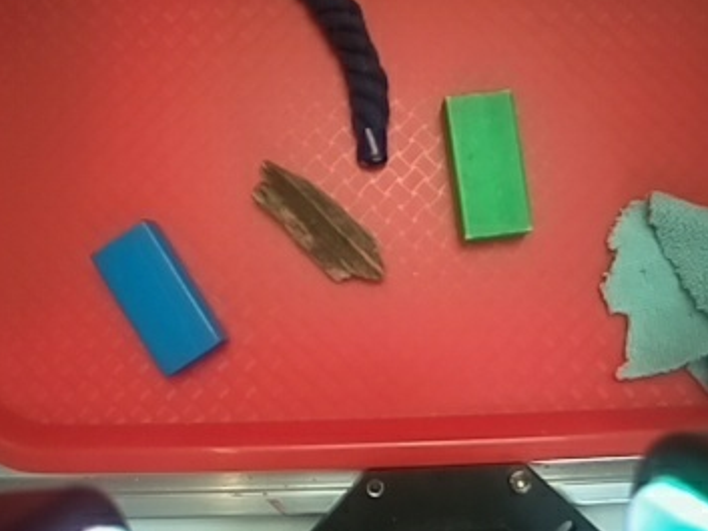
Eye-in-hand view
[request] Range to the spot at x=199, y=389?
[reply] Its depth is about 0.289 meters.
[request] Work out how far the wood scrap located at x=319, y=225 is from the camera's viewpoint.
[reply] It's roughly 0.290 meters from the lens.
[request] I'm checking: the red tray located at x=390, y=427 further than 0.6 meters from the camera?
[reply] No
